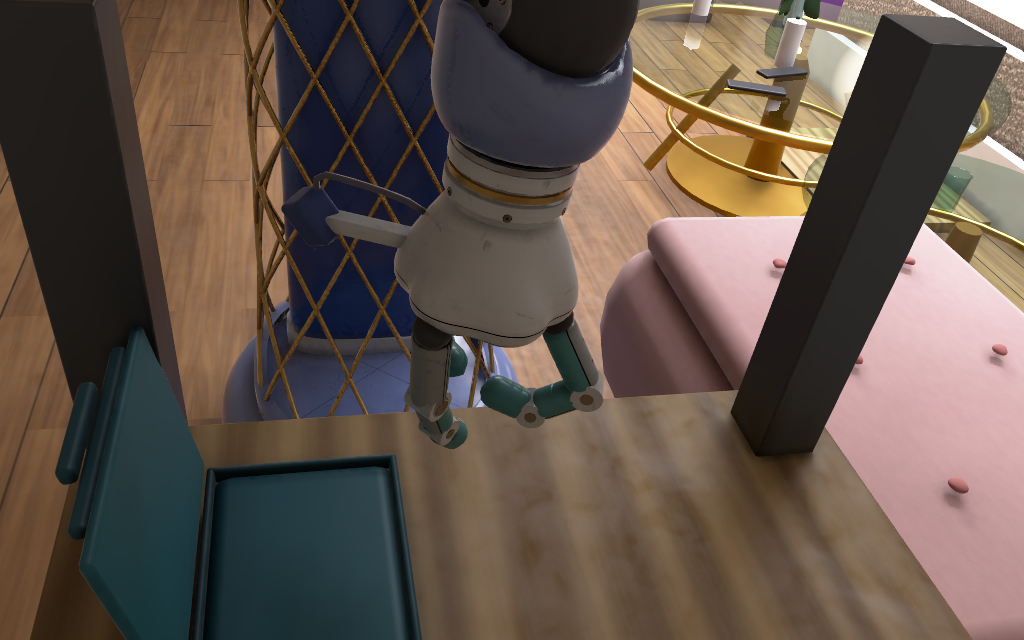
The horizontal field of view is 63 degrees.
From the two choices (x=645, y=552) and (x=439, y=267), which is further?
(x=645, y=552)

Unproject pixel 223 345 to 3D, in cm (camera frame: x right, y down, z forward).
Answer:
(-65.6, 5.8, 189.1)

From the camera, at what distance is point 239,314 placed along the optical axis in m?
1.985

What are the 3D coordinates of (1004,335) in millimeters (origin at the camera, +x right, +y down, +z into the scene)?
(812, 26, 1371)

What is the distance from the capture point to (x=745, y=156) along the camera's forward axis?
9.713 ft

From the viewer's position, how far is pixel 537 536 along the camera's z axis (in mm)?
554

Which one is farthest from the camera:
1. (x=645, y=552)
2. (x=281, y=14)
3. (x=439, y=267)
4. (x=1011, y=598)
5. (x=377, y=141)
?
(x=377, y=141)

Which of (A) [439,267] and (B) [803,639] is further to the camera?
(B) [803,639]

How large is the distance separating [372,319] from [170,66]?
2.017 m

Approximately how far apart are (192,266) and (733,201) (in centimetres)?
165.1

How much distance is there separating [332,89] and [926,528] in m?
1.031

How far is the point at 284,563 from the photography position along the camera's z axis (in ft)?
1.583

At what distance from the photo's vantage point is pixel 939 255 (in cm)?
156.0

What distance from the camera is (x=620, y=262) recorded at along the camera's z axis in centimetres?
236.3

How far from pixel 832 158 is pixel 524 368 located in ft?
4.744

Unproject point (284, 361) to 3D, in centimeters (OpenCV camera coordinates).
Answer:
(-38.9, 7.1, 142.2)

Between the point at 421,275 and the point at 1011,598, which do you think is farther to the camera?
the point at 1011,598

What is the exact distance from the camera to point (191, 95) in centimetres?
289.4

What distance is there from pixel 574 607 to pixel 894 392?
2.885 feet

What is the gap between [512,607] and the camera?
50.9 cm

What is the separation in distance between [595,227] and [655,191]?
13.70 inches

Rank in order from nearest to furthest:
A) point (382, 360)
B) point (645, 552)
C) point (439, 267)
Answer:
point (439, 267), point (645, 552), point (382, 360)

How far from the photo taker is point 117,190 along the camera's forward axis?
398 millimetres
